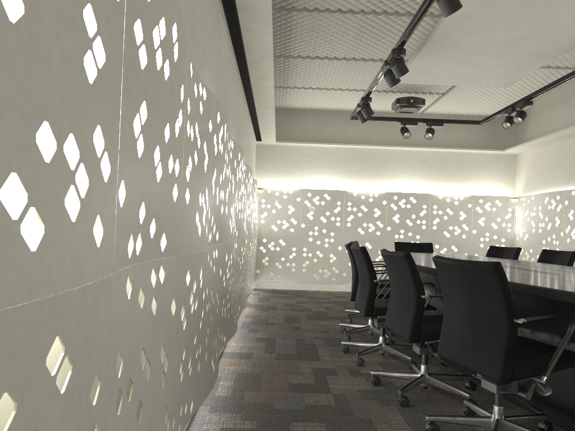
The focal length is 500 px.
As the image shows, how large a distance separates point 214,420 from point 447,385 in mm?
1185

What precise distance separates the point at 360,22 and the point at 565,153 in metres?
3.41

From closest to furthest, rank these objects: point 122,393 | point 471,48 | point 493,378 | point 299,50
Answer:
point 122,393
point 493,378
point 471,48
point 299,50

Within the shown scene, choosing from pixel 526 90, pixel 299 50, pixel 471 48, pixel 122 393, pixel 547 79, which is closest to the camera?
pixel 122 393

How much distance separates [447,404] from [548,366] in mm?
753

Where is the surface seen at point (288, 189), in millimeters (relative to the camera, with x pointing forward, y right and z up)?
(6889, 12, 353)

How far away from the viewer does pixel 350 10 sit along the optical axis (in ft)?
12.4

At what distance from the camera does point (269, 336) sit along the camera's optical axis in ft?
12.8

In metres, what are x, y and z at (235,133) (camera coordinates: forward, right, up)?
(3.82, -0.40, 0.63)

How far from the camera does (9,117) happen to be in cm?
52

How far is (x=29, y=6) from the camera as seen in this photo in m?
0.57

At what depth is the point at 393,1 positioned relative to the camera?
3.55 meters

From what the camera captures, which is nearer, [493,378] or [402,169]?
[493,378]

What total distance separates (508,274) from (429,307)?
0.70 m

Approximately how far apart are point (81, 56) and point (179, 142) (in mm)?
721

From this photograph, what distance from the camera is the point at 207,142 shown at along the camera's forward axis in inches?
78.8

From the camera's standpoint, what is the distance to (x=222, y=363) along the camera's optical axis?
122 inches

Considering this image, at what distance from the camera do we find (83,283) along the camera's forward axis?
71cm

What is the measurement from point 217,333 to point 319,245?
14.6 ft

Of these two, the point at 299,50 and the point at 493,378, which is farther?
the point at 299,50

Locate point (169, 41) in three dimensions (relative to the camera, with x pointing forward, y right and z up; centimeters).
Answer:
(121, -28, 42)

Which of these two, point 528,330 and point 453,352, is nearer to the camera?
point 453,352

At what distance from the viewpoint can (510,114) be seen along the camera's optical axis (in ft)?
15.6
